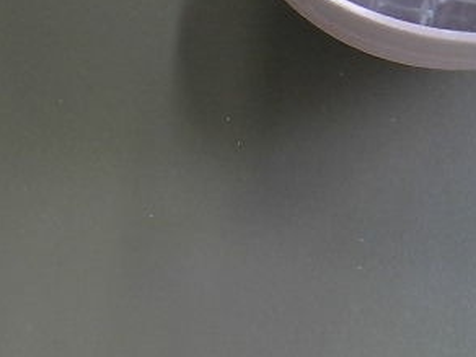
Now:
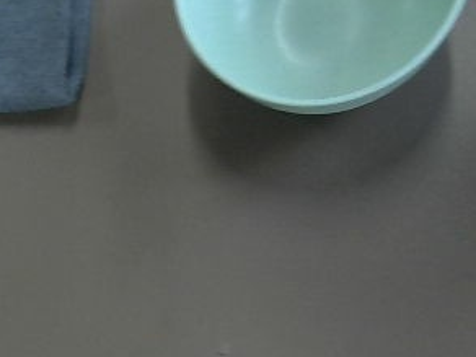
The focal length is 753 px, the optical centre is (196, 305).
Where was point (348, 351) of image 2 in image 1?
out of view
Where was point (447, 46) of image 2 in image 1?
out of view
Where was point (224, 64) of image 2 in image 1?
out of view
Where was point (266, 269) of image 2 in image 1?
out of view
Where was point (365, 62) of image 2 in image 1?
out of view
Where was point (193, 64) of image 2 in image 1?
out of view
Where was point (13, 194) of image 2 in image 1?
out of view
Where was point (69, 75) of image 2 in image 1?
out of view
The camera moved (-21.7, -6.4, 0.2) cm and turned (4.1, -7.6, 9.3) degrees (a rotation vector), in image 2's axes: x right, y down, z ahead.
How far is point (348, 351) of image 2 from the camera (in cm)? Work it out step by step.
In image 1: out of view, so can't triangulate
Depth ~ 37.6 cm
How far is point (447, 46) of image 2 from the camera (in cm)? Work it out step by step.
In image 1: out of view, so can't triangulate
Depth ~ 38.0 cm
